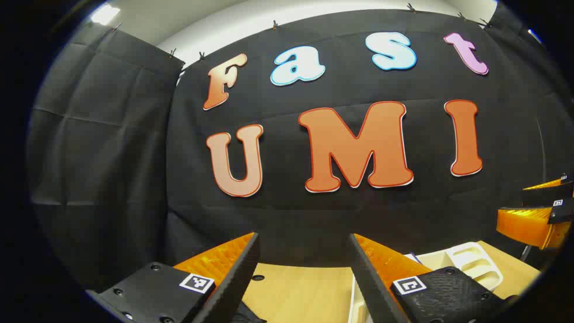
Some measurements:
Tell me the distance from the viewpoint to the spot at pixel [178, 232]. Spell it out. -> Ninety centimetres.
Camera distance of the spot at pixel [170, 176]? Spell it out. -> Ninety-six centimetres.
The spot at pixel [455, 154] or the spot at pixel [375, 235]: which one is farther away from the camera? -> The spot at pixel [375, 235].
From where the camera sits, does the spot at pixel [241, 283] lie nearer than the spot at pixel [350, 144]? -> Yep.
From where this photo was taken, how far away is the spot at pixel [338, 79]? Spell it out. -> Sixty-five centimetres.
